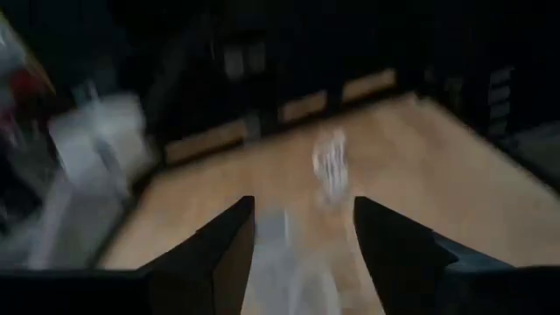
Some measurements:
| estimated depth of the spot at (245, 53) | 0.21 m |
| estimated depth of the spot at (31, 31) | 1.13 m |
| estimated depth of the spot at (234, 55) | 0.21 m |
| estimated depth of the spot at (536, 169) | 0.37 m |
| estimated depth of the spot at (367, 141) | 0.57 m |
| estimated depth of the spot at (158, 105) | 0.18 m |
